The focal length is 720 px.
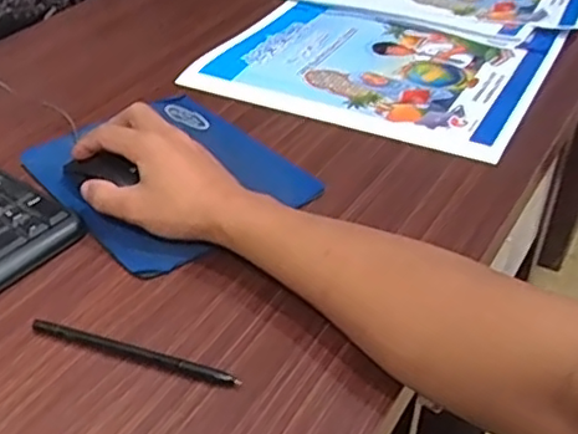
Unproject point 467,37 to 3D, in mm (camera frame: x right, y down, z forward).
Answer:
(199, -201, 835)

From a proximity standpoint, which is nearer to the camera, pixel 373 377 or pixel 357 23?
pixel 373 377

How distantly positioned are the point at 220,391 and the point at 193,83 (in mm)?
401

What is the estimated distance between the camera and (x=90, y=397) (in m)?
0.416

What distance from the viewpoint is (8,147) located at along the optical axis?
2.050ft

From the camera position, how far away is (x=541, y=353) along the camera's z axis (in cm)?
37.3

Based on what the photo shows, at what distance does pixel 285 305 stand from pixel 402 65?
1.285ft

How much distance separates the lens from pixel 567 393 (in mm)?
362

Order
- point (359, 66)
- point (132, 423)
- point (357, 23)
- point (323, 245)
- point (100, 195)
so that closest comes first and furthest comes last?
1. point (132, 423)
2. point (323, 245)
3. point (100, 195)
4. point (359, 66)
5. point (357, 23)

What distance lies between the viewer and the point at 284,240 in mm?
465

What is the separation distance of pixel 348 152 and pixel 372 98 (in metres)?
0.068

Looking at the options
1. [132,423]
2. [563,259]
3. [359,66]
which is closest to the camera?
[132,423]

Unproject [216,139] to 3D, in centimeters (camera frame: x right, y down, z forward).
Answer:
(-6.6, -7.0, 65.6)

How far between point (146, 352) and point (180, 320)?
0.043 metres

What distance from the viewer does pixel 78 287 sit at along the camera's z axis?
48.6 centimetres

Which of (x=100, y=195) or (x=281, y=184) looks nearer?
(x=100, y=195)

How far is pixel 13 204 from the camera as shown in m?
0.525

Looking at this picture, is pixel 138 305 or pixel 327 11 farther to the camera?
pixel 327 11

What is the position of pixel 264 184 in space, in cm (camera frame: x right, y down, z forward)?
(-2.2, -2.8, 61.9)

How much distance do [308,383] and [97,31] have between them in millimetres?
713

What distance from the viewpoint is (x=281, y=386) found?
427 mm

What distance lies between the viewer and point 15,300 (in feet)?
1.555

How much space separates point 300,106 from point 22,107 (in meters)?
0.262
